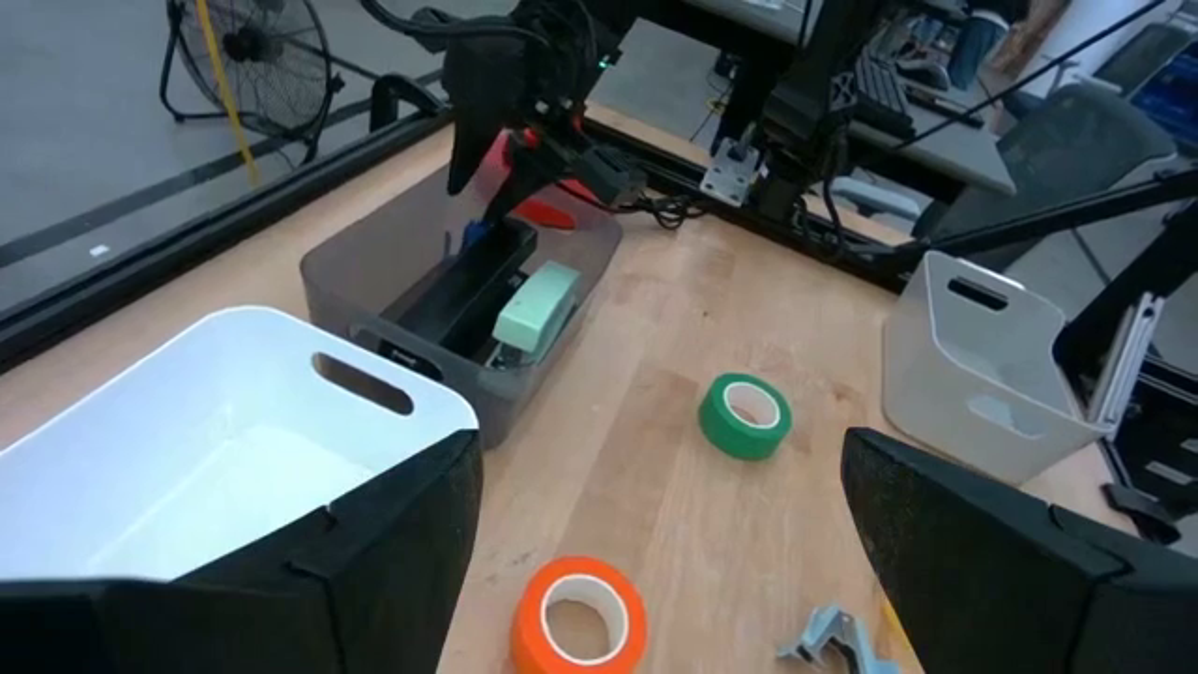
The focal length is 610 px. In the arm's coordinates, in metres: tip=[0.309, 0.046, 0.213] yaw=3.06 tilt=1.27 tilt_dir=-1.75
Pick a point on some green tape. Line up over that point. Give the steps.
Green tape: pixel (742, 410)
Where the gripper would land: below the picture
Offset right in the picture ≈ 0.149 m
Offset up in the picture ≈ 0.240 m
Picture right, in the arm's axes = (cos(yaw), sin(yaw)) = (cos(3.06), sin(3.06)) = (-0.997, 0.082)
Picture up, in the arm's axes = (-sin(yaw), cos(yaw)) = (-0.082, -0.997)
Move = offset right × picture right + offset up × picture up = 0.149 × (-0.997, 0.082) + 0.240 × (-0.082, -0.997) = (-0.168, -0.227) m
New position = tip + move = (0.309, 0.046) + (-0.168, -0.227) = (0.141, -0.181) m
Distance to move = √((-0.168)² + (-0.227)²) = 0.282 m
Lined up already (within 0.02 m)? 0.282 ≥ 0.02, so no
